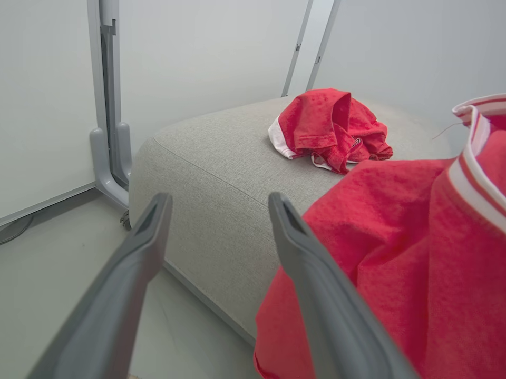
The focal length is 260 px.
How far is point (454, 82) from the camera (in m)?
1.05
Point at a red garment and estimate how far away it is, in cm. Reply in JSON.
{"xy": [326, 127], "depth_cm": 37.5}
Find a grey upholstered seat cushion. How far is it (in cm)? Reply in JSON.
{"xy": [211, 161], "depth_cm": 42.1}
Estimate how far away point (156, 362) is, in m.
0.47
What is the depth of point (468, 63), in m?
1.00
